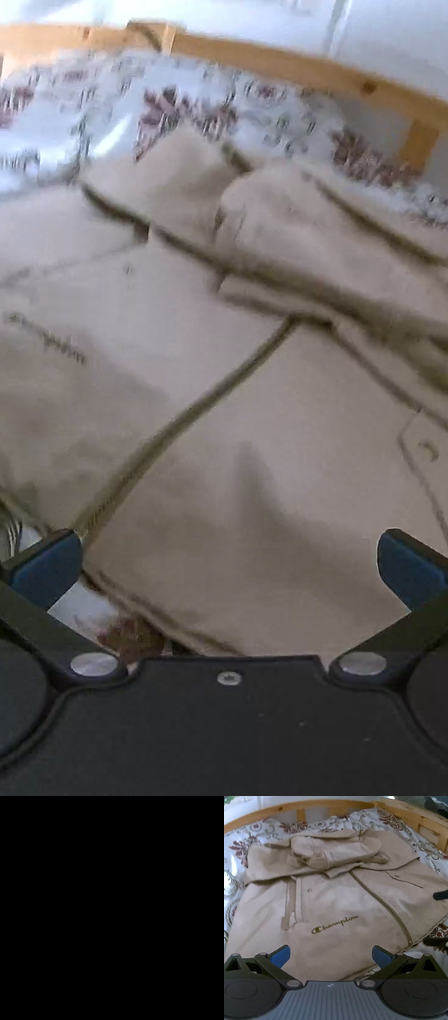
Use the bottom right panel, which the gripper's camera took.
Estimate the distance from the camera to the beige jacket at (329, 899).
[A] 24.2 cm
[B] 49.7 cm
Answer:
A
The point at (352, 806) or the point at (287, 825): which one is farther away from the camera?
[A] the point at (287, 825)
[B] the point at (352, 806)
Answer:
B
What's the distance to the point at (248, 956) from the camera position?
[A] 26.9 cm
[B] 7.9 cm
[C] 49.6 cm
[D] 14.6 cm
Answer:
D
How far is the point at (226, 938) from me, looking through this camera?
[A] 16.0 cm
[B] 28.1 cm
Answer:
A
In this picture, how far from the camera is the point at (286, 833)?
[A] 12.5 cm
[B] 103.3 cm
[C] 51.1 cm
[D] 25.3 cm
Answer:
C
